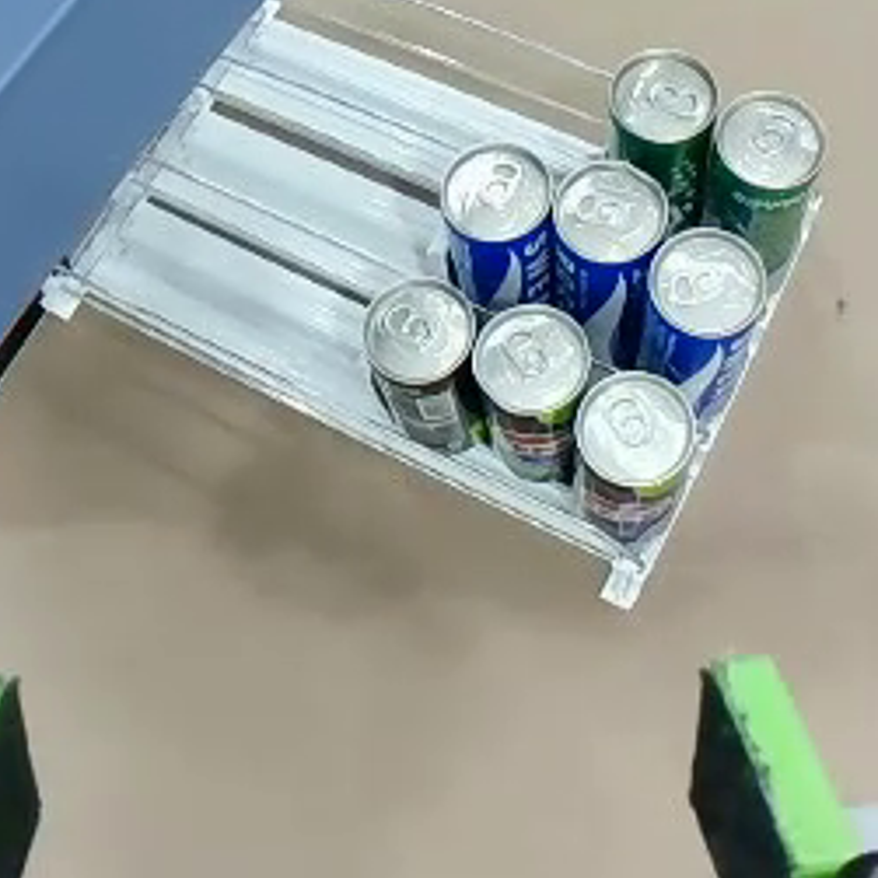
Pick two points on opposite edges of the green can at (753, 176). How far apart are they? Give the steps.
Real size ≈ 4.8 cm
Edge pixels: (710, 165), (811, 193)
Apparent size = √((811 - 710)² + (193 - 165)²) = 105 px
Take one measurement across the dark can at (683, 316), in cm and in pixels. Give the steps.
Real size ≈ 4.8 cm
Edge pixels: (647, 304), (750, 338)
Apparent size = √((750 - 647)² + (338 - 304)²) = 108 px
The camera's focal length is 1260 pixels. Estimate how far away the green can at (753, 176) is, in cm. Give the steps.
Depth = focal length · real size / apparent size = 1260 · 4.8 / 105 = 57.6 cm
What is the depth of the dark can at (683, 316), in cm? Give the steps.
Depth = focal length · real size / apparent size = 1260 · 4.8 / 108 = 56.0 cm
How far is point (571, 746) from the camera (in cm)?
59.5
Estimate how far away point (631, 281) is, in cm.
56.1
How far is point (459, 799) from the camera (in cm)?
59.3
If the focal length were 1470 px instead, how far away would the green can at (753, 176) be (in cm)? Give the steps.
Depth = focal length · real size / apparent size = 1470 · 4.8 / 105 = 67.2 cm
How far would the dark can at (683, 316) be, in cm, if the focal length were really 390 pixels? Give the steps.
Depth = focal length · real size / apparent size = 390 · 4.8 / 108 = 17.3 cm
